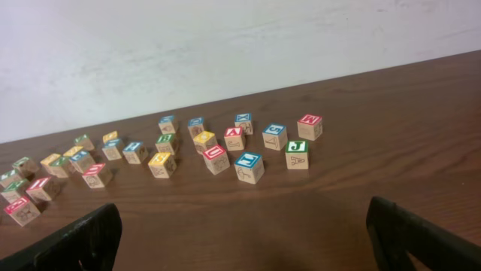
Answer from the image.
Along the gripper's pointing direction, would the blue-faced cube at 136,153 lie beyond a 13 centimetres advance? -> Yes.
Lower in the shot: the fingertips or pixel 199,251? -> Pixel 199,251.
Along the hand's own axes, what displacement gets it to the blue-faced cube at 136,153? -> Left by 18.8 centimetres; down by 14.4 centimetres; forward by 31.7 centimetres.
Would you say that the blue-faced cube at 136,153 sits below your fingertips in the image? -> No.
